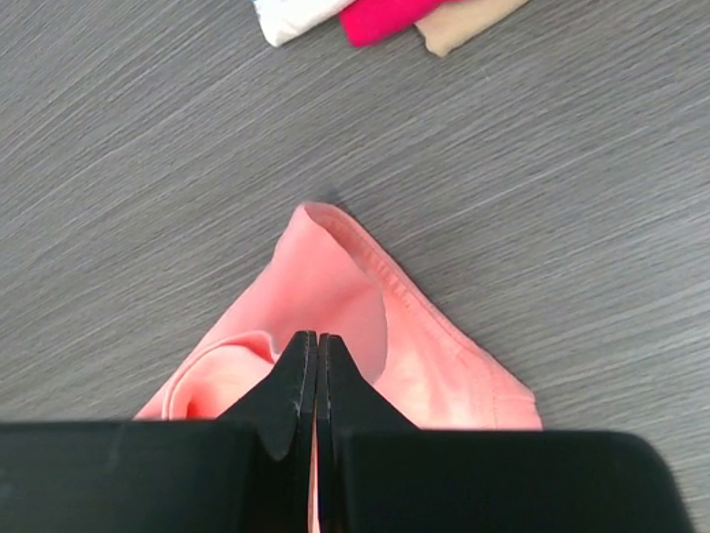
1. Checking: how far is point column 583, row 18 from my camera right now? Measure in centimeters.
Roughly 24.4 cm
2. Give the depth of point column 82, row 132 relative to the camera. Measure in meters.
Roughly 0.338 m
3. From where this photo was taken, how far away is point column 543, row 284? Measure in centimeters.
Roughly 25.0 cm
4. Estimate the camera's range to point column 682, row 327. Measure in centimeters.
Roughly 23.2 cm
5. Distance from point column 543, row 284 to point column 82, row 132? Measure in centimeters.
Roughly 29.3 cm
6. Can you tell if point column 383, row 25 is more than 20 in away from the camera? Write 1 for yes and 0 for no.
0
